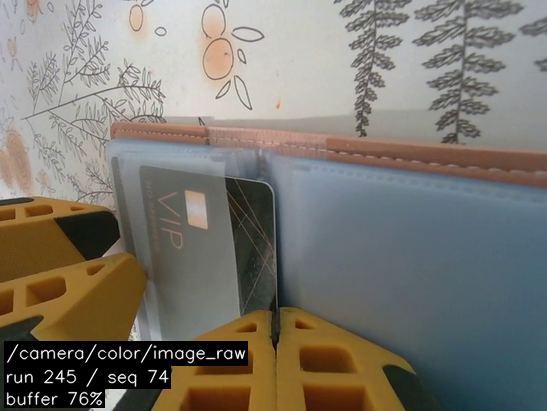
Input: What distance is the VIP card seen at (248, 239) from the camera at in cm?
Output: 9.1 centimetres
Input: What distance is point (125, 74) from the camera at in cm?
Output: 12.7 centimetres
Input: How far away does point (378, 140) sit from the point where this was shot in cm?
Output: 7.0 centimetres
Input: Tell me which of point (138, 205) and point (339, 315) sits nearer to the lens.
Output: point (339, 315)
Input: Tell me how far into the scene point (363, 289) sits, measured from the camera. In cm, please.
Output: 7.6 centimetres
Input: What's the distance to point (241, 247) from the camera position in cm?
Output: 9.3 centimetres
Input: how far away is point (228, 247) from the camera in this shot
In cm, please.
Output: 9.6 centimetres
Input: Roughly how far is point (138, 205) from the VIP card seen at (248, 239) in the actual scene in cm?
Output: 5.0 centimetres
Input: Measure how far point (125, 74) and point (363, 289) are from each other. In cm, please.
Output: 11.5 centimetres
